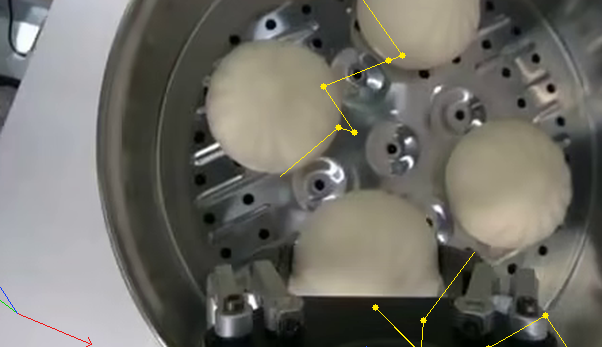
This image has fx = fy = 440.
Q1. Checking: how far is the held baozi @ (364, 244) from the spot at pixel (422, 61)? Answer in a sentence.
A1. In the real scene, the held baozi @ (364, 244) and the spot at pixel (422, 61) are separated by 11.6 cm, point to point.

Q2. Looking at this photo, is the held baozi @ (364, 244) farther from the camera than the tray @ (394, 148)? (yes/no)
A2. No

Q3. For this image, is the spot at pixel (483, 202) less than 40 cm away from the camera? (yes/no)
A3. Yes

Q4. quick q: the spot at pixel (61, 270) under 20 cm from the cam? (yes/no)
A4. No

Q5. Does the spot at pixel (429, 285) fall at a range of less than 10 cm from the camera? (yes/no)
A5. No

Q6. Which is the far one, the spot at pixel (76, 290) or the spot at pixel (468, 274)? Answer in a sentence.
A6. Measured from the camera, the farther of the spot at pixel (76, 290) and the spot at pixel (468, 274) is the spot at pixel (76, 290).

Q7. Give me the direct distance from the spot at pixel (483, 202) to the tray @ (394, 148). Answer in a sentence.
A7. The 3D distance between the spot at pixel (483, 202) and the tray @ (394, 148) comes to 6.5 cm.

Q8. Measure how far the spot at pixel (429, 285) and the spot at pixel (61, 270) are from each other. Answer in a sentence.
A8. In the real scene, the spot at pixel (429, 285) and the spot at pixel (61, 270) are separated by 32.9 cm, point to point.

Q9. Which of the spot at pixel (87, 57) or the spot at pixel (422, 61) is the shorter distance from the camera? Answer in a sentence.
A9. Between the spot at pixel (87, 57) and the spot at pixel (422, 61), the lens is nearest to the spot at pixel (422, 61).

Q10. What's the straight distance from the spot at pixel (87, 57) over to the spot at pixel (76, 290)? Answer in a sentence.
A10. Going straight from the spot at pixel (87, 57) to the spot at pixel (76, 290) covers 21.1 cm.

